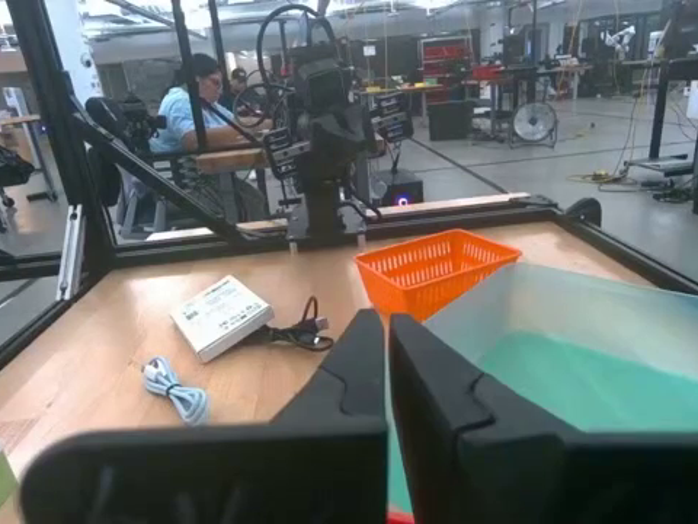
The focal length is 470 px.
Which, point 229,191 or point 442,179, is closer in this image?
point 229,191

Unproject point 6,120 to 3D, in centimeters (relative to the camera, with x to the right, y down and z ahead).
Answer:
(-258.3, -106.9, 357.0)

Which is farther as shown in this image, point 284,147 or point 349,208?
point 349,208

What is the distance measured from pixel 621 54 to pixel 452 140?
1588mm

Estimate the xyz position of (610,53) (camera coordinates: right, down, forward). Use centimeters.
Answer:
(227.6, -182.0, 407.4)

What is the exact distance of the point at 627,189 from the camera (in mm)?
3901

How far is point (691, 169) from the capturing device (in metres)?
3.540

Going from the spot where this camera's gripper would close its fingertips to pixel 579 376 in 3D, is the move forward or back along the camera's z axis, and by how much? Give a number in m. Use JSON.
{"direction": "forward", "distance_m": 0.280}

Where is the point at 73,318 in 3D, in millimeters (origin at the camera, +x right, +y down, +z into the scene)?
(-346, 70, 596)

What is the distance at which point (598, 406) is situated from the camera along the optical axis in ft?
1.159

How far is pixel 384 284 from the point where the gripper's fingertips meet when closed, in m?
0.374

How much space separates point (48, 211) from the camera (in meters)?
3.835

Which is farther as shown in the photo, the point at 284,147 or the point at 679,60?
the point at 679,60

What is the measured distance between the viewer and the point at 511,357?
425mm

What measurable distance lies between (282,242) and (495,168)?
350.9 cm

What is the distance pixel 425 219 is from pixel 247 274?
0.313 m

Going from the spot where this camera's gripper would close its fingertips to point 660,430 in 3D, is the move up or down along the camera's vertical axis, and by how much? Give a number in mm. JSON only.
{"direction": "down", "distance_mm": 99}

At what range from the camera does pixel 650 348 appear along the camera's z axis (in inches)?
15.35

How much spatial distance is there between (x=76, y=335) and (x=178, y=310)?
0.409ft

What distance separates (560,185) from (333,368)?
394.0 centimetres

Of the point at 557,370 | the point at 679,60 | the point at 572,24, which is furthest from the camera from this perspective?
the point at 572,24

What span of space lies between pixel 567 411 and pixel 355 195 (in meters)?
0.505

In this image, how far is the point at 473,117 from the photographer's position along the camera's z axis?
438.4 cm

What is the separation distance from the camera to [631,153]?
4154 mm

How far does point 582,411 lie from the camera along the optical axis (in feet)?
1.151

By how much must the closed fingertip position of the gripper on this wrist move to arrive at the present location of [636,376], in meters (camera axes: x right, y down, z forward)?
(0.222, 0.075, 0.272)

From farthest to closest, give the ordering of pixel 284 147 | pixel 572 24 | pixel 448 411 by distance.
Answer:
pixel 572 24 → pixel 284 147 → pixel 448 411
